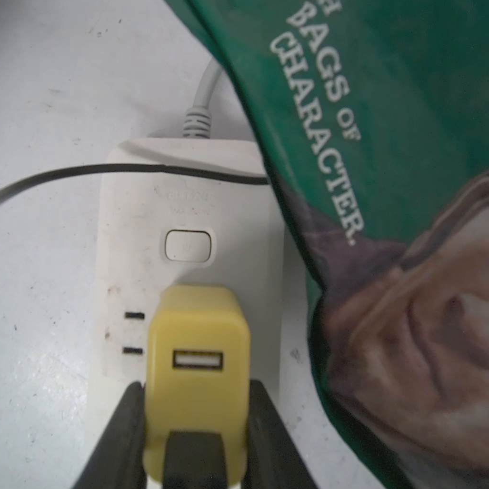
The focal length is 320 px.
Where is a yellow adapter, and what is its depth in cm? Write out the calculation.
Position in the image: (195, 389)
Edge pixels: (146, 383), (248, 386)
Span in pixels = √((248 - 146)² + (386 - 383)²) = 102 px
True span ≈ 2.4 cm
Distance = focal length × true span / span in pixels = 320 × 2.4 / 102 = 7.5 cm
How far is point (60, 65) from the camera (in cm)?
16.3
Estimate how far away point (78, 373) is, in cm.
15.4
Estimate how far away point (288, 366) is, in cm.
14.6
